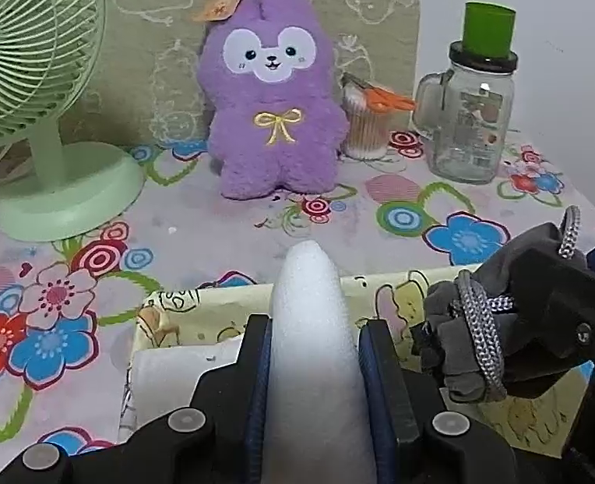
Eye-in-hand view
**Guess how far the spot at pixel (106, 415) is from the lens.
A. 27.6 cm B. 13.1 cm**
A

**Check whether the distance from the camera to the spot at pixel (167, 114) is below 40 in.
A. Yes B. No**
A

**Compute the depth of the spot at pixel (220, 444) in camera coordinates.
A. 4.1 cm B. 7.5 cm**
B

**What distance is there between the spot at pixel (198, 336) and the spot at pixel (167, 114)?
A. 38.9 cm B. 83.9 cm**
A

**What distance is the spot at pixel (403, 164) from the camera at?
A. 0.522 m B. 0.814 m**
A

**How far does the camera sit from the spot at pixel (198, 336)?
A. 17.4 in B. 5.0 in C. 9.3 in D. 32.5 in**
C

